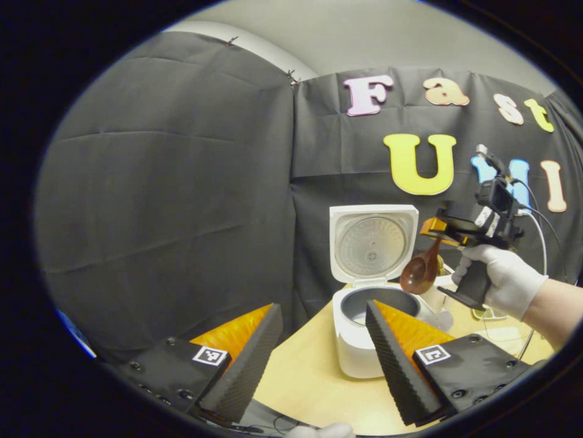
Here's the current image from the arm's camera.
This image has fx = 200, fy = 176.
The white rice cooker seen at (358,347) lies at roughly 275 millimetres from the camera.
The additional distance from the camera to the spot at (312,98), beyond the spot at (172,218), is 451 millimetres.
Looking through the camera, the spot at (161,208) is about 569 millimetres away.
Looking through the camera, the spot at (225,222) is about 784 millimetres away.
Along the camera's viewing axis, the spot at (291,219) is 1093 millimetres out.
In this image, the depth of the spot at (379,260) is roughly 558 millimetres.
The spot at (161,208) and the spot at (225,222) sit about 285 millimetres from each other.
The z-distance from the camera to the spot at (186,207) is 652 millimetres.
